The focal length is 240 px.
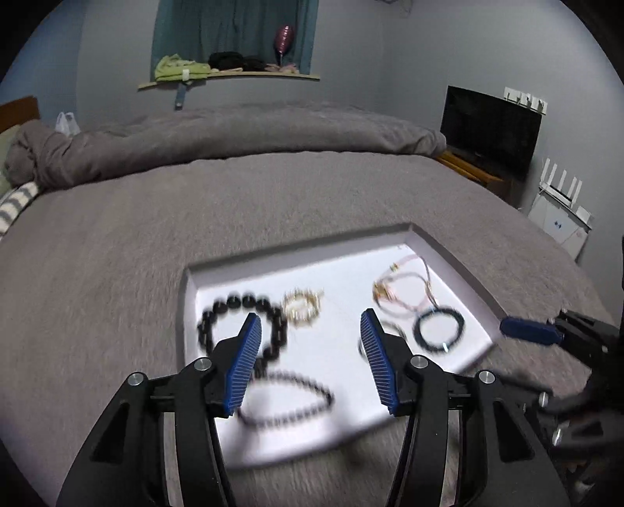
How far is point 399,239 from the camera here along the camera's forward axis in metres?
0.316

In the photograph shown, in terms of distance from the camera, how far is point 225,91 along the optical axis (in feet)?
5.189

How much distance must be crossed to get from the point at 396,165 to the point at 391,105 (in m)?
1.912

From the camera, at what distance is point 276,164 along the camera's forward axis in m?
0.558

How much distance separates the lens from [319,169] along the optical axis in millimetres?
554

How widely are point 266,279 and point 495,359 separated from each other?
0.872 feet

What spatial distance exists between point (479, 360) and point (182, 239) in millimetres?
392

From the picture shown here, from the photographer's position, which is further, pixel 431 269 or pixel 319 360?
pixel 431 269

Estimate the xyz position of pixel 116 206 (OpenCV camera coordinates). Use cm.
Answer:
(-40.1, -10.4, 36.5)

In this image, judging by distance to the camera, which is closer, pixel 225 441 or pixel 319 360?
pixel 225 441

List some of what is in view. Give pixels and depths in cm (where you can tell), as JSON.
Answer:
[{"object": "large black bead bracelet", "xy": [234, 302]}, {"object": "rumpled grey duvet", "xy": [234, 137], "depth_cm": 58.0}, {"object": "shallow white tray", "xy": [296, 250], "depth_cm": 26.2}, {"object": "dark screen", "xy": [491, 132], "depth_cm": 98.8}]

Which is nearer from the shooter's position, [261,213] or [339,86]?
[261,213]

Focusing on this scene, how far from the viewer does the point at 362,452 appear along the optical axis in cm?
12.4

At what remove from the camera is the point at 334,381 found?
173 millimetres

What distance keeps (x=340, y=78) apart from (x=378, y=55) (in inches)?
21.82

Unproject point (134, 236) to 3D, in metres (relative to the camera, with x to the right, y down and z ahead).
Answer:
(-0.275, -0.032, 0.297)

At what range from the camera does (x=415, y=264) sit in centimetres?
29.4

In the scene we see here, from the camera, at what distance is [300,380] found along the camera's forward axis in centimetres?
17.2
